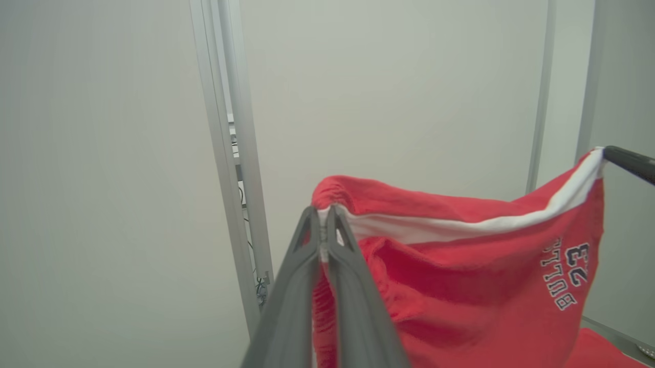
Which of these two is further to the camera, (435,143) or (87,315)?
(435,143)

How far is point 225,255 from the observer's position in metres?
0.49

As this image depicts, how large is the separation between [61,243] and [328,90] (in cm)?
50.4

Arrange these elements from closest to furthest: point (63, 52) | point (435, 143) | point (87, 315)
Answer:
point (63, 52) → point (87, 315) → point (435, 143)

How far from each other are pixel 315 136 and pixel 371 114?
139 mm

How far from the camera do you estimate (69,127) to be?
13.32 inches

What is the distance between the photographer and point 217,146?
43.5 centimetres

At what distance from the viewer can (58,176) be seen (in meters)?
0.34

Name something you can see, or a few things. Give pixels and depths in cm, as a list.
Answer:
- plain pale wall (409, 76): 55.6 cm
- bare aluminium post (230, 154): 44.7 cm

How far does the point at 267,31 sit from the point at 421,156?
0.44 metres

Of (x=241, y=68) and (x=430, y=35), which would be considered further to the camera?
(x=430, y=35)

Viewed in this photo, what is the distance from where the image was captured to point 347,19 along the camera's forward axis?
18.52 inches

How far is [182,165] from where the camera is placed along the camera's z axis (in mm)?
425

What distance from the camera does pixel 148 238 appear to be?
416 mm

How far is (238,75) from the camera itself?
417 millimetres

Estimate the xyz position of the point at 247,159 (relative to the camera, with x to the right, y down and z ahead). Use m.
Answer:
(-0.148, -0.068, 0.460)

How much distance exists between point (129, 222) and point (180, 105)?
0.21 meters

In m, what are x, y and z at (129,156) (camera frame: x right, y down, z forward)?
(-0.311, -0.063, 0.384)
